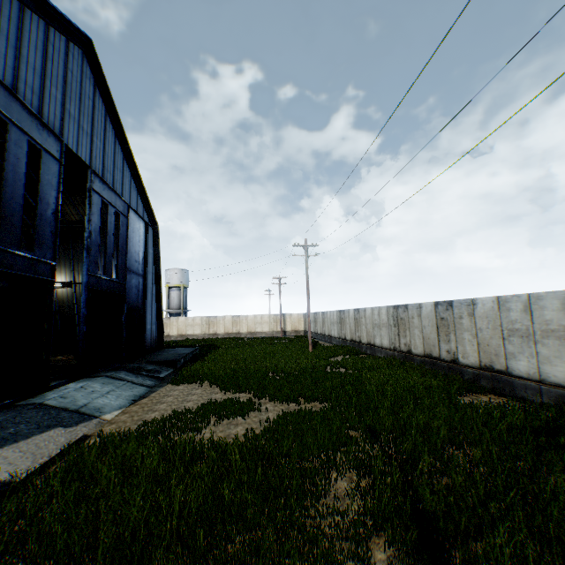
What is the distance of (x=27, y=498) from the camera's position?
4738 mm

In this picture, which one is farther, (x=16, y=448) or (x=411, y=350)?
(x=411, y=350)

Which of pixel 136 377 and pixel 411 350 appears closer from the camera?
pixel 136 377

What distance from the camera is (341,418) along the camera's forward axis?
8.08m

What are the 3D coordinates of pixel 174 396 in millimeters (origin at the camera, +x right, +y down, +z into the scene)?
(-4660, 4926, 12172)

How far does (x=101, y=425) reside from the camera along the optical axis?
906 centimetres

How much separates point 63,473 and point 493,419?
10.2 meters

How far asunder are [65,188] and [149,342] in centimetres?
1328

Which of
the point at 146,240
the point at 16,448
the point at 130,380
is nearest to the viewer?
the point at 16,448

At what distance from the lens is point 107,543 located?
153 inches

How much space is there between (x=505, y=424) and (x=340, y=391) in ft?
17.1

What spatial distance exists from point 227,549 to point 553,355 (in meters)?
10.5

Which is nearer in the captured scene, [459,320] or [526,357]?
[526,357]

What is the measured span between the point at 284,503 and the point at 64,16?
1938 cm

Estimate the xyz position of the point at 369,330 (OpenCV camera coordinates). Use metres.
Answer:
(6.79, 3.75, 22.05)

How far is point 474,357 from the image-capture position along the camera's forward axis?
11.9 m

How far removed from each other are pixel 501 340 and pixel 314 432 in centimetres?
816

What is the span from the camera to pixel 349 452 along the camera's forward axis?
6.59 m

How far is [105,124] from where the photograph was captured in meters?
16.5

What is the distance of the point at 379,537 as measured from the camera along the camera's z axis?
13.6 ft

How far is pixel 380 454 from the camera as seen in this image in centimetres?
593

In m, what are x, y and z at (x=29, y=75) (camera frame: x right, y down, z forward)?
(-9.56, -7.83, 10.68)

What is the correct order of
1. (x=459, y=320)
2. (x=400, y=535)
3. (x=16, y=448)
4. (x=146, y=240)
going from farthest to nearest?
(x=146, y=240) > (x=459, y=320) > (x=16, y=448) > (x=400, y=535)
